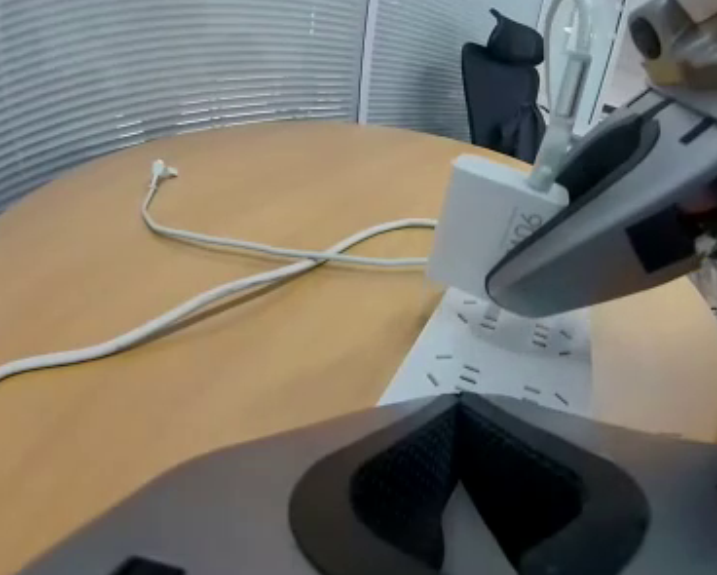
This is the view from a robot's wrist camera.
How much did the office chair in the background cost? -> Can't tell from the photo.
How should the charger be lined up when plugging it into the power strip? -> Hold it by its body and line its prongs up with the slots before pushing it straight in.
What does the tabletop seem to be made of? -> It seems to be made of wood or a wood-look laminate.
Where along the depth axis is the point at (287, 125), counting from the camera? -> 67.3 centimeters
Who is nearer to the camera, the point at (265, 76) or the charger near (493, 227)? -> the charger near (493, 227)
